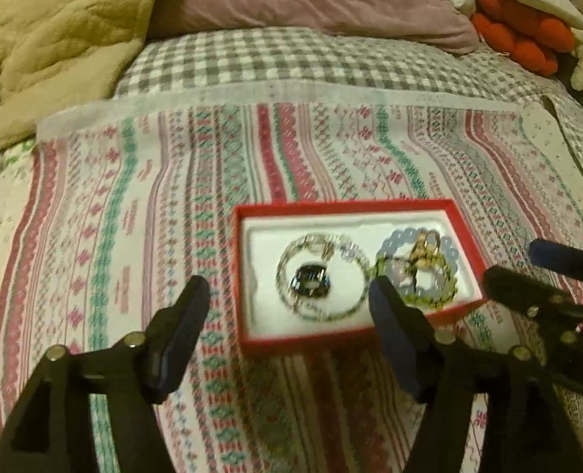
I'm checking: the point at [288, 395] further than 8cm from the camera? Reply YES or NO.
YES.
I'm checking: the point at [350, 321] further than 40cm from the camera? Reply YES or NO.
NO.
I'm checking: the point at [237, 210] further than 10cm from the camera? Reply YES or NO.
YES.
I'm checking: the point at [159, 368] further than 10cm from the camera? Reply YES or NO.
NO.
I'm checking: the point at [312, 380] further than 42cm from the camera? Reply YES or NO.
NO.
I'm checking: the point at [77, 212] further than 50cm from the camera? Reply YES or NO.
NO.
